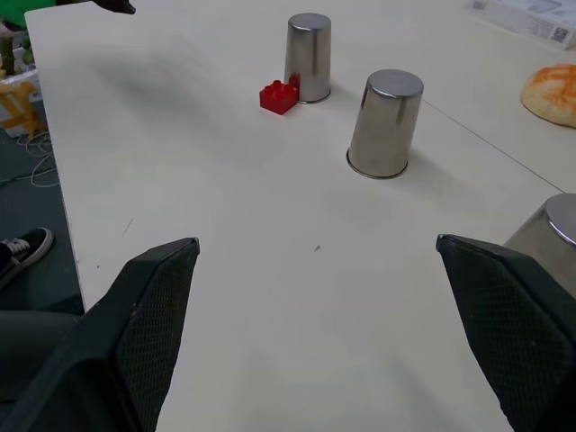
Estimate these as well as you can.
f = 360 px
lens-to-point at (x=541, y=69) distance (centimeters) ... 38.6
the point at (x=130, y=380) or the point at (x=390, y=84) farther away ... point at (x=390, y=84)
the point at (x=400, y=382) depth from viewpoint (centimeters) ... 17.6
